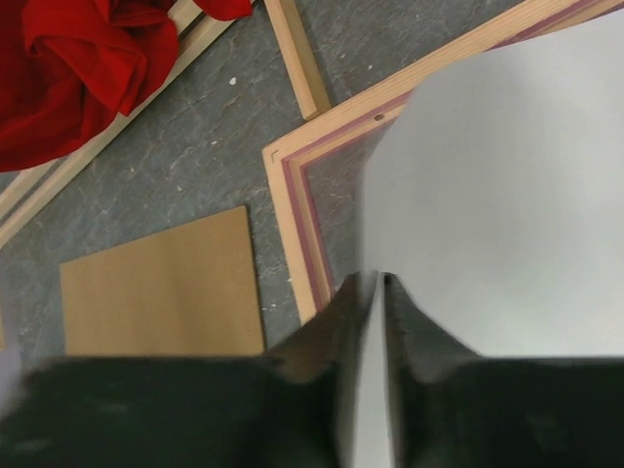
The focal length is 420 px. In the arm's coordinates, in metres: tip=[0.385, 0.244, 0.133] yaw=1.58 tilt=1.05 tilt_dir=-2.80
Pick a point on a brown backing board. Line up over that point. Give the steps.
Brown backing board: at (158, 292)
Going straight down, the gripper lands at: (468, 276)
Gap right in the image ≈ -0.304 m
Gap up in the image ≈ -0.017 m
Image right, in the arm's axes = (cos(yaw), sin(yaw)) = (cos(1.58), sin(1.58)) = (-0.009, 1.000)
Image up, in the arm's axes = (-sin(yaw), cos(yaw)) = (-1.000, -0.009)
Move = gap right × image right + gap up × image up = -0.304 × (-0.009, 1.000) + (-0.017) × (-1.000, -0.009) = (0.020, -0.304) m
Target = tip + move = (0.385, 0.244) + (0.020, -0.304) = (0.405, -0.060) m
Length of the move = √(0.020² + (-0.304)²) = 0.305 m
Lined up before moving (within 0.02 m)? 0.305 ≥ 0.02, so no
